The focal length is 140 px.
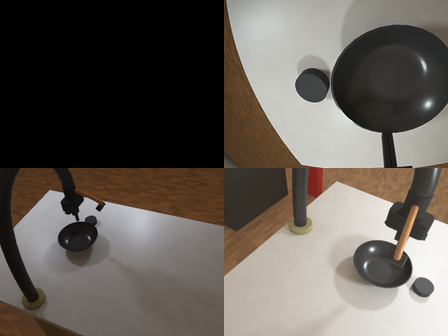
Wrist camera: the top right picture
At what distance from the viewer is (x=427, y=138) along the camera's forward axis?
0.293 m

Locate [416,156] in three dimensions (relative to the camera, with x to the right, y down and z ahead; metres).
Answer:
(0.233, 0.224, 0.346)

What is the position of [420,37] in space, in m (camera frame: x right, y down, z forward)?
(0.104, -0.061, 0.153)

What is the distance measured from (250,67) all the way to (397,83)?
30.0 centimetres

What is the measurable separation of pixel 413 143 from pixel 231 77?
167.6 cm

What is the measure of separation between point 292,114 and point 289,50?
0.158 metres

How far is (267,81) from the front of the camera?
0.940ft

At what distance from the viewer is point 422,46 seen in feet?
0.547

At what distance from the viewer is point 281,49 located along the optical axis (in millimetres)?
239

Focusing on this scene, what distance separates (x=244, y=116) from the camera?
5.388 feet

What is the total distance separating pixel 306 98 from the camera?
25.9cm

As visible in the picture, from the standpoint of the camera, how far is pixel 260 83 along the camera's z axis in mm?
294

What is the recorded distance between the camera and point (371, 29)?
0.191 m

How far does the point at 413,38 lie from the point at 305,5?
0.162 metres

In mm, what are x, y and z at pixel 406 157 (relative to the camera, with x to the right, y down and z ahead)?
(204, 225, 354)

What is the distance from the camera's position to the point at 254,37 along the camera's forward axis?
237 millimetres
